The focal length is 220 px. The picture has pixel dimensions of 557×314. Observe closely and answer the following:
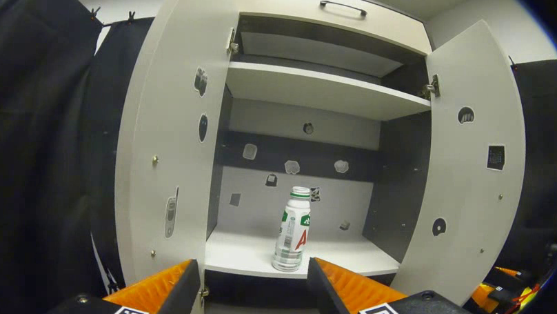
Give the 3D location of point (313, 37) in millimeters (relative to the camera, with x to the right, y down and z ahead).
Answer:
(95, -338, 474)

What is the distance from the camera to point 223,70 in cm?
33.8

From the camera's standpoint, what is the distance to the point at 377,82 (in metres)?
0.678

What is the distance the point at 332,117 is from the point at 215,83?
0.455 m

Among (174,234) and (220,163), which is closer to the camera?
(174,234)

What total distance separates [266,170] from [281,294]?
0.432 m

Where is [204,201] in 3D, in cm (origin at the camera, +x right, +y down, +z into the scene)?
(-11.8, 8.2, 33.2)

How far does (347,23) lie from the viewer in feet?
1.281

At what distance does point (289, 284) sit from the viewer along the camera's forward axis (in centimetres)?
58.5

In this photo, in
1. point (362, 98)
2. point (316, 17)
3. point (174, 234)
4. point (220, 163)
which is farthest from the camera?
point (220, 163)

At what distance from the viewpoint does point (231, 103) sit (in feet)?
1.997

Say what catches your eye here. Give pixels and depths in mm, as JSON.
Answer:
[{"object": "dark handle", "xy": [342, 7], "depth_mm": 387}, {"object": "bottle", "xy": [291, 229], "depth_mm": 393}]

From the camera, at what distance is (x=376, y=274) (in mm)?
406

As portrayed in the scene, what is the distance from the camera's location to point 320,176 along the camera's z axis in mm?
670

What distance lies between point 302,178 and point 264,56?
450 millimetres

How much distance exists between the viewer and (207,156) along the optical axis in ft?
1.039

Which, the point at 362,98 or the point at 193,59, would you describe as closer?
the point at 193,59

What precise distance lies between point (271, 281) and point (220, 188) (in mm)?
378
